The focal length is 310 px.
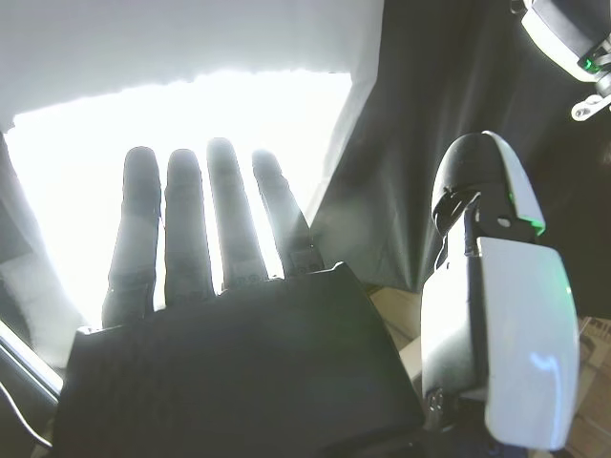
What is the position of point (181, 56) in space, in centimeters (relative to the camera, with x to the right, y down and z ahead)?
(-14.0, -21.0, 32.8)

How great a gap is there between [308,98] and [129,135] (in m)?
0.267

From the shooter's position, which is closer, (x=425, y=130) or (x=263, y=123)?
(x=263, y=123)

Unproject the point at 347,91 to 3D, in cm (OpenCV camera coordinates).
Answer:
(6.7, -26.5, 51.5)

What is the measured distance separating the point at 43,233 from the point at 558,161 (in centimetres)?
103.7

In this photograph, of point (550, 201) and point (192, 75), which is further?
point (550, 201)

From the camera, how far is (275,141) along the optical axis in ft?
1.686

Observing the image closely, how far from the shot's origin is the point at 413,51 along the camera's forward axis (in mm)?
605

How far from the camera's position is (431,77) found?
635 mm

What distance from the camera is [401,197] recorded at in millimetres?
801

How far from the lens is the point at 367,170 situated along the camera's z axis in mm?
783

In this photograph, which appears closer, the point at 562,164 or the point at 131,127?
the point at 131,127

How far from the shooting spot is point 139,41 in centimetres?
29.7

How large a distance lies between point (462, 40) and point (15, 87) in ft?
2.392

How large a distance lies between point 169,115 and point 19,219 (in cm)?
22.6

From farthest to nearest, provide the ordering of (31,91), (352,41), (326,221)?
(326,221), (352,41), (31,91)

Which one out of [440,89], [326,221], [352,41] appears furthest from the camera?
[326,221]

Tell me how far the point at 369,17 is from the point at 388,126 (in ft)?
0.960

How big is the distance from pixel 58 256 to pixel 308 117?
1.447ft

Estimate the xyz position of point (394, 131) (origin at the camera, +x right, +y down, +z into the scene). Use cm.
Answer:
(20.2, -26.7, 70.2)

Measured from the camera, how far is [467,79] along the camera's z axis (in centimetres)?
63.7

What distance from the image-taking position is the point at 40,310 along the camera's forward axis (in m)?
0.566

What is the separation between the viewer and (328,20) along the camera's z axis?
392mm
